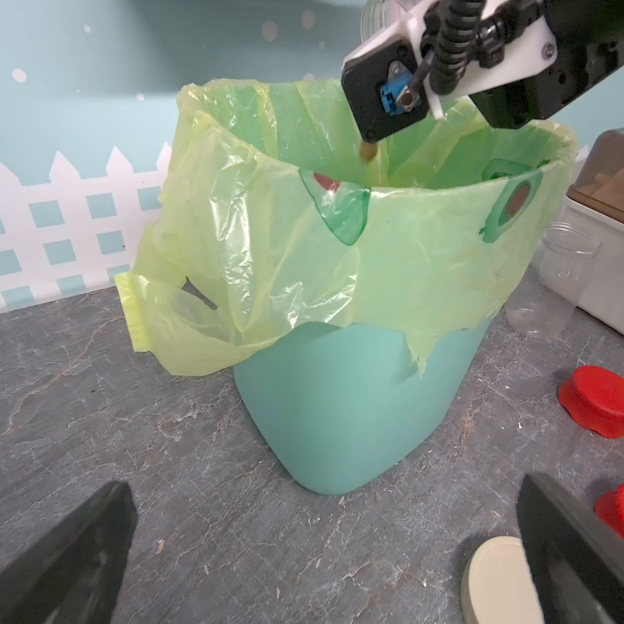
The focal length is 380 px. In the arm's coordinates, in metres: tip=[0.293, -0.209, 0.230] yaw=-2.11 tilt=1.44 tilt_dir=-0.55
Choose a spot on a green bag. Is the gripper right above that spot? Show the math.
Green bag: at (292, 235)
Going straight down, the gripper lands: below the picture
Gap right in the picture: about -0.015 m
Gap up in the picture: about 0.095 m
Picture right, in the arm's axes = (cos(yaw), sin(yaw)) = (cos(-2.11), sin(-2.11)) = (-0.513, -0.858)
Picture up, in the arm's axes = (-sin(yaw), cos(yaw)) = (0.858, -0.513)
Move = gap right * picture right + gap up * picture up = -0.015 * (-0.513, -0.858) + 0.095 * (0.858, -0.513) = (0.089, -0.036) m
New position = tip + move = (0.293, -0.209) + (0.089, -0.036) = (0.382, -0.245) m
Distance to move = sqrt(0.089^2 + (-0.036)^2) = 0.096 m
Lined up (within 0.02 m)? 0.096 >= 0.02, so no
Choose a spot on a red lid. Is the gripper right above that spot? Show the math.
Red lid: at (603, 402)
Going straight down, the gripper lands: below the picture
Gap right in the picture: about 0.296 m
Gap up in the picture: about 0.206 m
Picture right, in the arm's axes = (cos(yaw), sin(yaw)) = (cos(-2.11), sin(-2.11)) = (-0.513, -0.858)
Picture up, in the arm's axes = (-sin(yaw), cos(yaw)) = (0.858, -0.513)
Move = gap right * picture right + gap up * picture up = 0.296 * (-0.513, -0.858) + 0.206 * (0.858, -0.513) = (0.025, -0.360) m
New position = tip + move = (0.293, -0.209) + (0.025, -0.360) = (0.318, -0.569) m
Distance to move = sqrt(0.025^2 + (-0.360)^2) = 0.361 m
Lined up (within 0.02 m)? 0.361 >= 0.02, so no
